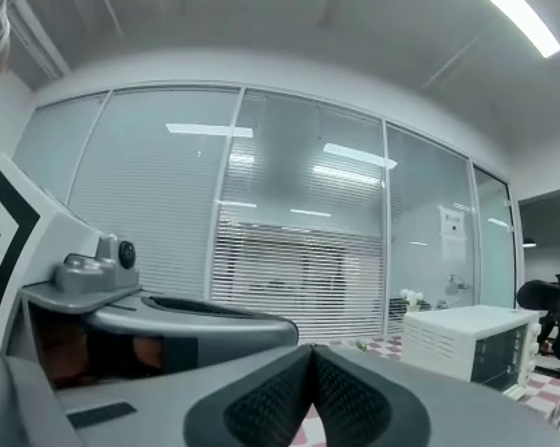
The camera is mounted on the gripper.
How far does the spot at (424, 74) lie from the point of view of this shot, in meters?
1.587 meters
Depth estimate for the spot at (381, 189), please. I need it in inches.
49.9 inches
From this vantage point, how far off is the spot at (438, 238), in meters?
1.231 meters
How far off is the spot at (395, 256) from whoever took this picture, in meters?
1.162 meters
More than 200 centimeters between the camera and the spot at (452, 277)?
nope
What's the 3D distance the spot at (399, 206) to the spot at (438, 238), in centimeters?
42.8 centimeters
